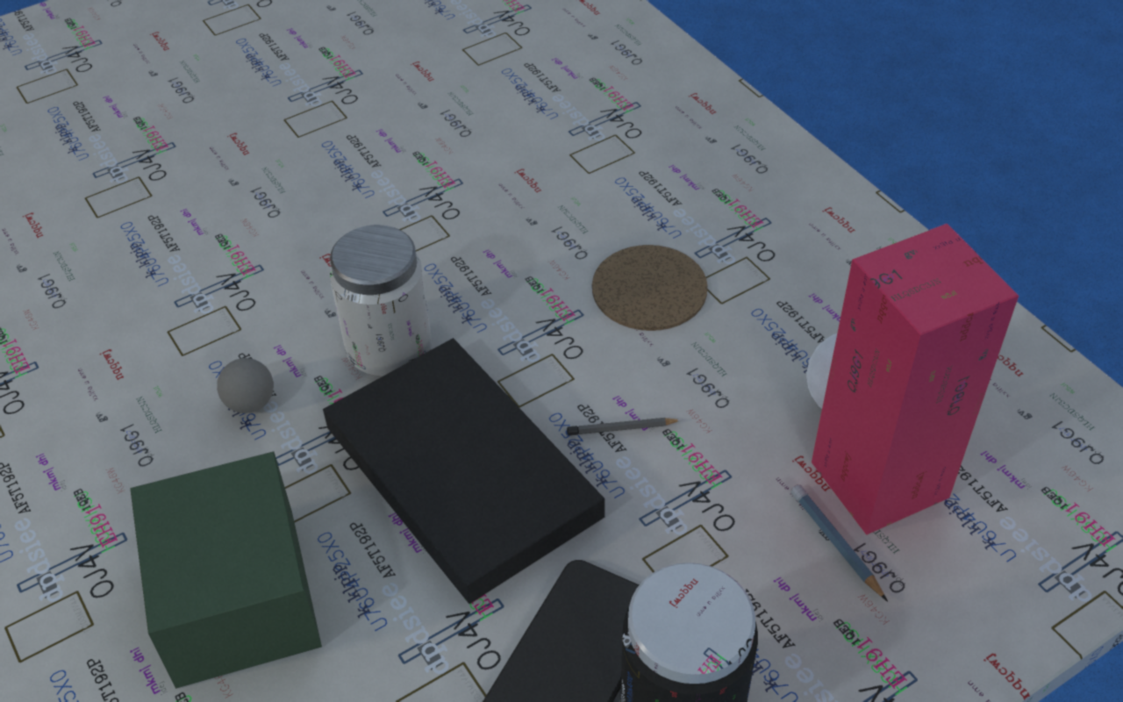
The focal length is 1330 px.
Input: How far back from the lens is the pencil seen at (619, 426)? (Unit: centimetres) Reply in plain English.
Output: About 101.5 cm from the camera.
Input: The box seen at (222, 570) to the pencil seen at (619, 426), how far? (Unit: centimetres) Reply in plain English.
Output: ~31.8 cm
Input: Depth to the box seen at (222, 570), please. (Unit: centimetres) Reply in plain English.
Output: About 85.6 cm.
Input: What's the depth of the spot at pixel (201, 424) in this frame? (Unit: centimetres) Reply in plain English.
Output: 103.2 cm or so.
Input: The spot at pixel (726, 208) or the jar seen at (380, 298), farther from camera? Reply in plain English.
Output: I think the spot at pixel (726, 208).
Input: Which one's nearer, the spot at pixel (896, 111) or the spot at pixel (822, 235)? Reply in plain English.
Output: The spot at pixel (822, 235) is the nearer one.
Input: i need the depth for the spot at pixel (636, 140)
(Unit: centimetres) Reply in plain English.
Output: Roughly 124.8 cm from the viewpoint.
